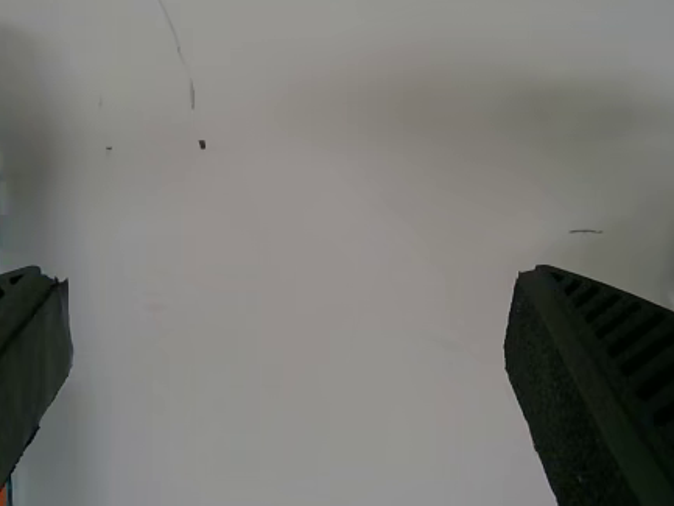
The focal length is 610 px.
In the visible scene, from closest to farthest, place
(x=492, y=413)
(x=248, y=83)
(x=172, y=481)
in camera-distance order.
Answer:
(x=172, y=481)
(x=492, y=413)
(x=248, y=83)

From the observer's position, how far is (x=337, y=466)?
35.1 cm

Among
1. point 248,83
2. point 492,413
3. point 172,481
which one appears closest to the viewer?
point 172,481

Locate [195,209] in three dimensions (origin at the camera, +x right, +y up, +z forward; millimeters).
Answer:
(-88, 27, 378)

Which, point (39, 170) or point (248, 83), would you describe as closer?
point (39, 170)

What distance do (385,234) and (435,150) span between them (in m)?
0.069

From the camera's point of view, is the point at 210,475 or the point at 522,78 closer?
the point at 210,475

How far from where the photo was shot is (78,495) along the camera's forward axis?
13.10 inches

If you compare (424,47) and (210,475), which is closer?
(210,475)

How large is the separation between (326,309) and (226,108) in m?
0.147

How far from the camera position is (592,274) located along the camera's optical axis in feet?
1.302

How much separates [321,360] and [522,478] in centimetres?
13.6

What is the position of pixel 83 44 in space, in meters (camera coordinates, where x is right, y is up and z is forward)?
(-0.169, 0.139, 0.396)

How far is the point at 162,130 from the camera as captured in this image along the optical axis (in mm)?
388

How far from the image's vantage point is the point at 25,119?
380 millimetres

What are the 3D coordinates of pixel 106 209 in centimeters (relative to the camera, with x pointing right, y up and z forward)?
(-14.2, 2.7, 37.2)

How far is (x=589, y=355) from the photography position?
3.45 inches

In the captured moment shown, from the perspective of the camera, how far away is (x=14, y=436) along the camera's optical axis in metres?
0.091

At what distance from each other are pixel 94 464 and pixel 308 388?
0.126 metres

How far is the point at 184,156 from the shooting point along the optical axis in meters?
0.385

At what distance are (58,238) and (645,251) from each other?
0.375 m

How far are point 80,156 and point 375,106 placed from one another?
195 millimetres

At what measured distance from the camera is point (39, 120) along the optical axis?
38.1 cm
